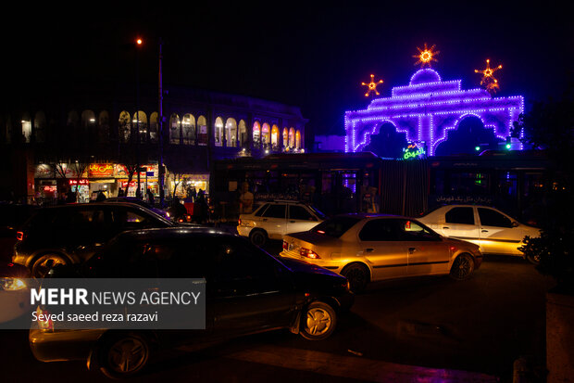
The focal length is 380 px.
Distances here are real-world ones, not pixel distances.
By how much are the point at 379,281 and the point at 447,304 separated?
1.53 meters

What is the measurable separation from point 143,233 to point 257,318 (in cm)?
183

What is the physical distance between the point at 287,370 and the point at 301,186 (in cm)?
1378

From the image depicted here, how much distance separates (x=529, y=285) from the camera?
8125 mm

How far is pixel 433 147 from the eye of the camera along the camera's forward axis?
2788 centimetres

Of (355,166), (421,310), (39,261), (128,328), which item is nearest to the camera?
(128,328)

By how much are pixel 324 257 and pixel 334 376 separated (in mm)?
3204

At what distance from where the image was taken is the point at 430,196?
643 inches

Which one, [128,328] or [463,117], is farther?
[463,117]

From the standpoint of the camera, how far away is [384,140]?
173 ft

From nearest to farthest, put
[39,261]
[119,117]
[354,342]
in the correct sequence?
1. [354,342]
2. [39,261]
3. [119,117]

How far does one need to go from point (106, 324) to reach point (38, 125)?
37.6m

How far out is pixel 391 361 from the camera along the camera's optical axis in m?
4.75

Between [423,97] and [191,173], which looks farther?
[191,173]

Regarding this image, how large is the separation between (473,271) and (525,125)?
5.74m

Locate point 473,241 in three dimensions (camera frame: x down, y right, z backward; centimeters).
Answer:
(141, 525, -1061)

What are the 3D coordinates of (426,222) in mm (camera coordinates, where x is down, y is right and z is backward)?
(909, 4145, -11211)

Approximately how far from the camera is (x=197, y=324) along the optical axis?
4.49 m

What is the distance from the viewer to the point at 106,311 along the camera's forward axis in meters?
4.14

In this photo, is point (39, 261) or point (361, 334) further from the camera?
point (39, 261)

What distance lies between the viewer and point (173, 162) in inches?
1374

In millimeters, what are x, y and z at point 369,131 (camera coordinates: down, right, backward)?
(-4861, 6693, -30438)

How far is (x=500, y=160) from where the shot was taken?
49.9 feet
